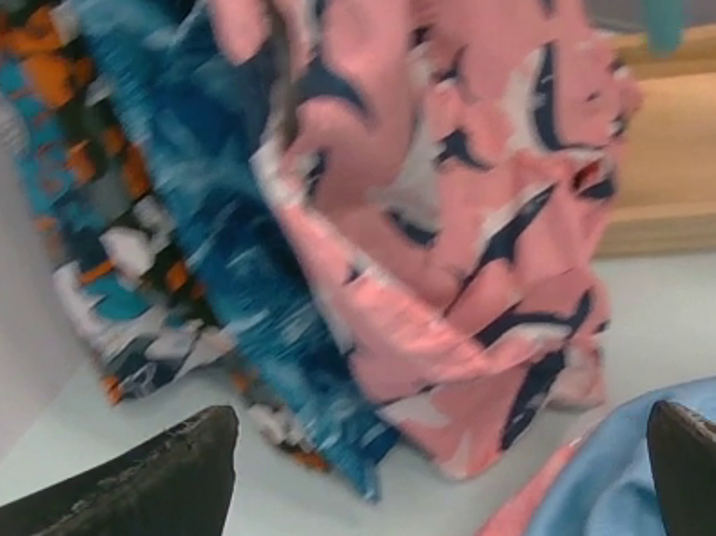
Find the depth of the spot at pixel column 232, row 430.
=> 6.0 in
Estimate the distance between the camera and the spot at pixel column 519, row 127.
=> 22.1 in
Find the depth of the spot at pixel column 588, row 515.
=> 14.7 in
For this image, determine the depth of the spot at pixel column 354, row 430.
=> 20.1 in
